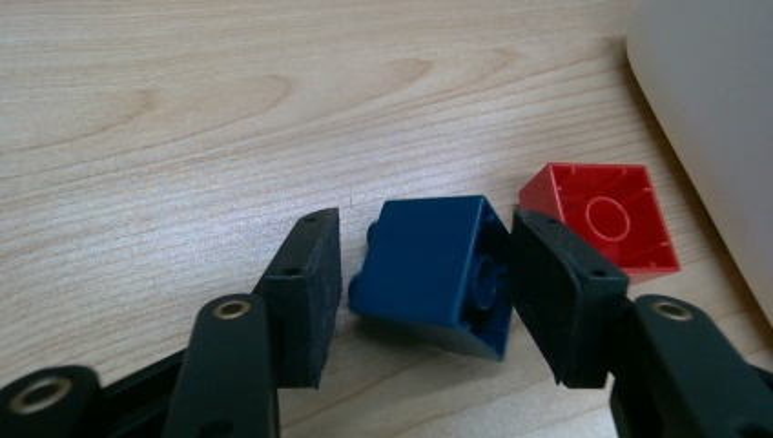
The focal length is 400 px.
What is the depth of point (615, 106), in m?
0.150
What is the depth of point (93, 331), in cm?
9.7
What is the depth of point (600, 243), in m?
0.106
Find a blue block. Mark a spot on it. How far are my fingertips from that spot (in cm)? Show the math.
Where the fingertips would meet: at (420, 245), depth: about 11.4 cm
Blue block: at (431, 283), depth: about 9.3 cm
Ahead = object depth - fingertip depth = 9.3 - 11.4 = -2.1 cm
Right of the fingertips: about 0.1 cm
Down from the fingertips: about 0.8 cm
Total distance = sqrt(ahead^2 + right^2 + down^2) = sqrt((-2.1)^2 + 0.1^2 + 0.8^2) = 2.2 cm
